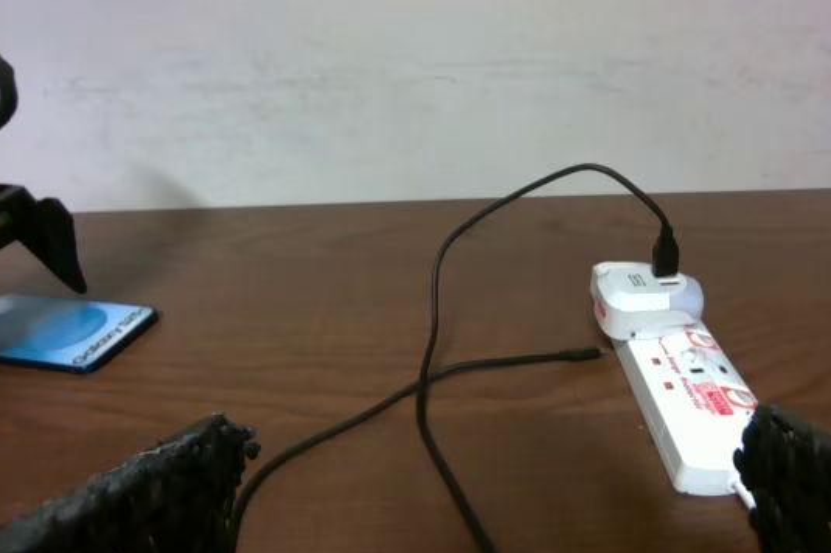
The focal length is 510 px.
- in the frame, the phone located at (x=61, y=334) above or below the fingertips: above
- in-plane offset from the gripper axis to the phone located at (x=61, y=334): 32.7 cm to the left and 13.0 cm down
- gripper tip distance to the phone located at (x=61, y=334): 43.7 cm
